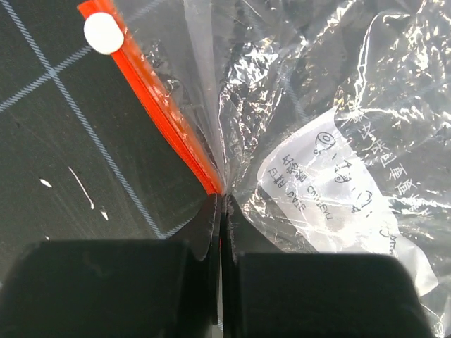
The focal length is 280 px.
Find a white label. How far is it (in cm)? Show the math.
Position in the image: (313, 175)
Endpoints: (310, 242), (384, 197)
Apparent span = sqrt((384 - 310)^2 + (242 - 197)^2) = 87 px
Physical span ≈ 4.9 cm
Depth = focal length * physical span / apparent span = 280 * 4.9 / 87 = 15.8 cm
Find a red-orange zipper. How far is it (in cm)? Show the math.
Position in the image: (144, 82)
Endpoints: (142, 104), (164, 89)
Apparent span = sqrt((164 - 142)^2 + (104 - 89)^2) = 27 px
Physical span ≈ 1.4 cm
Depth = focal length * physical span / apparent span = 280 * 1.4 / 27 = 14.5 cm
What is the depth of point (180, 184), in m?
0.16
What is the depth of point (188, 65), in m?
0.14
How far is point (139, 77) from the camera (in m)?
0.14
